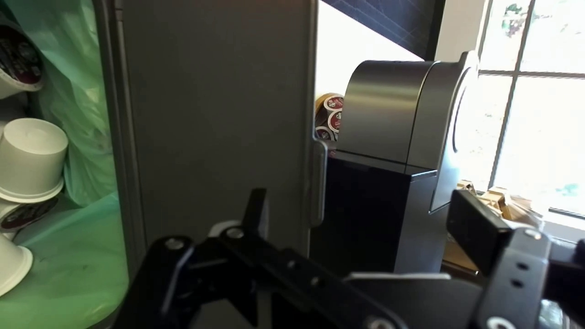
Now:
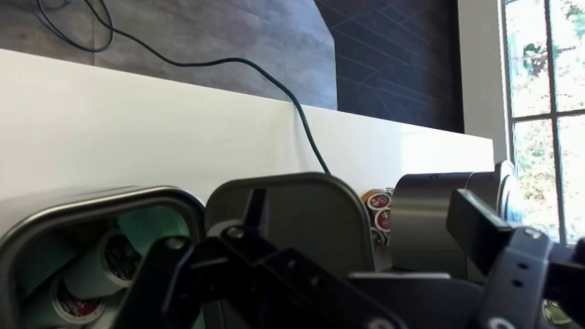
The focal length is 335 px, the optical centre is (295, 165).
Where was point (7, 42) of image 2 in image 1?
out of view
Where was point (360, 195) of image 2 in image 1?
[317, 97]
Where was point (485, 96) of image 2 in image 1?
[458, 47]
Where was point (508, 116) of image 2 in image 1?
hidden
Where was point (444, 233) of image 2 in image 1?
[393, 118]
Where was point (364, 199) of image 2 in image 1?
[320, 101]
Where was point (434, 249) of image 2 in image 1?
[380, 134]
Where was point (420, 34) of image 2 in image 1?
out of view
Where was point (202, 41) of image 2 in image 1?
out of view
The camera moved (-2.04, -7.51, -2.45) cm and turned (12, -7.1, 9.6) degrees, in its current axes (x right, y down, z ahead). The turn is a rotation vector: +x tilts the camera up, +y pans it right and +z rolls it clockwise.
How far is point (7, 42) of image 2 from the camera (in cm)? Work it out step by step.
Same point in image 1: out of view, so can't triangulate
Depth: about 99.5 cm
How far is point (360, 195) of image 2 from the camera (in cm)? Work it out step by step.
Same point in image 1: (317, 97)
Lens distortion: small
Corrected for the turn = (317, 97) rotated by (-12, 7.1, -9.6) degrees = (352, 161)
Disparity in y = 161 - 195 = -34 px
Pixels from centre = 161 - 165 = -4 px
Depth = (focal length * move down - pixels from centre * move ahead) / disparity = (335 * (-7.51) - (-4) * (-2.45)) / (-34) = (-2515.85 - 9.8) / (-34) = -2525.65 / (-34) = 74.3 cm
